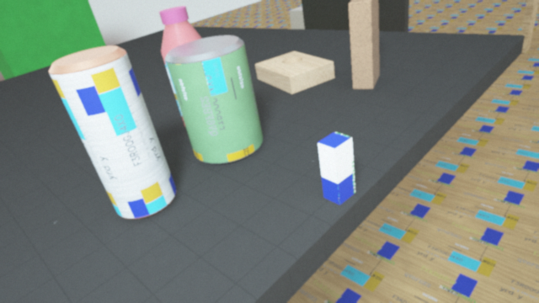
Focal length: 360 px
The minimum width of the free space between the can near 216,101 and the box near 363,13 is 15cm.
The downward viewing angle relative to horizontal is 30 degrees.
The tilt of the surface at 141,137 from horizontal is 90 degrees.
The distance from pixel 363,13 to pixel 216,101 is 22cm.
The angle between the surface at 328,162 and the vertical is 0 degrees.
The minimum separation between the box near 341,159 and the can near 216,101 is 10cm.
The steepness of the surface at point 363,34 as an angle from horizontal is 90 degrees.
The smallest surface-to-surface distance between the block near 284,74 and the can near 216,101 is 11cm.
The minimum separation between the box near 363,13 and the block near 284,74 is 4cm.
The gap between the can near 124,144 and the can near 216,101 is 4cm.
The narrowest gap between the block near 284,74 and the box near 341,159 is 22cm.
